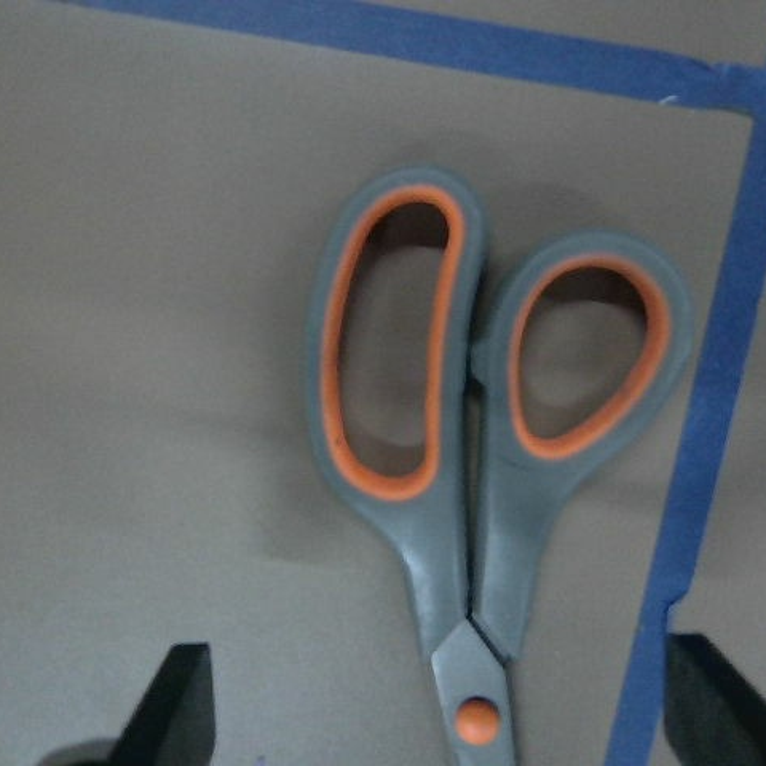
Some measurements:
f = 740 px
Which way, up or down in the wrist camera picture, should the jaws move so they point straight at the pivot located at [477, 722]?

down

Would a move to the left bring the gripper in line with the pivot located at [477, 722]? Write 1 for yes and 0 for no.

0

